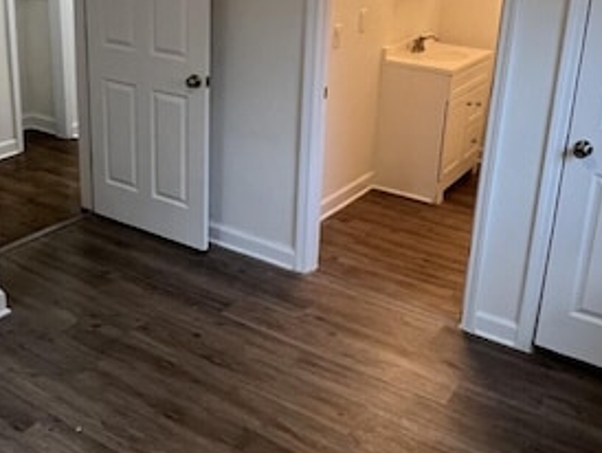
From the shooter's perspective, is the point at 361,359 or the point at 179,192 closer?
the point at 361,359

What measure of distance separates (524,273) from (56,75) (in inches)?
143

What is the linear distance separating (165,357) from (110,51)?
1607 millimetres

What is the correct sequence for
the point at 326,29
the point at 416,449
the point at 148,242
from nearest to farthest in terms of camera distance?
the point at 416,449 < the point at 326,29 < the point at 148,242

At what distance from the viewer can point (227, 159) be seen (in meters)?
3.66

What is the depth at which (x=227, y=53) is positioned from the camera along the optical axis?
3425 mm

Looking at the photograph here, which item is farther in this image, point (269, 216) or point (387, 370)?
point (269, 216)

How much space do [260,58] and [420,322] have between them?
1393 mm

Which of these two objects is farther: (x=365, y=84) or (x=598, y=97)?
(x=365, y=84)

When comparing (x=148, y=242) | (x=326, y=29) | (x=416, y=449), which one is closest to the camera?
(x=416, y=449)

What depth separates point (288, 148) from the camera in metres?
3.44

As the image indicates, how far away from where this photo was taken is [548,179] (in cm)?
284

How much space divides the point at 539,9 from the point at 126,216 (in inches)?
93.2

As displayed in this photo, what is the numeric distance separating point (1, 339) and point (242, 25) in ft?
5.67

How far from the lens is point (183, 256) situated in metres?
3.73

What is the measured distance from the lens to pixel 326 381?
2888mm

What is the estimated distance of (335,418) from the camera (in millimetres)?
2694

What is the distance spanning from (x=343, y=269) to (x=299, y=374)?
0.91 meters

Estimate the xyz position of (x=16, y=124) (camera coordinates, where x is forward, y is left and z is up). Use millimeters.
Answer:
(4862, 1965, 709)

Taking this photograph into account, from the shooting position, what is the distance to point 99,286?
3399 millimetres

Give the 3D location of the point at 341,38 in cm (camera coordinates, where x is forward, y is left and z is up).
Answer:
(388, -22, 103)

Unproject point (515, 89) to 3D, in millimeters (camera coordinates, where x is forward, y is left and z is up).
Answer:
(2798, -816, 535)

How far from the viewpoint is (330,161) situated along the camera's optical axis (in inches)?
165
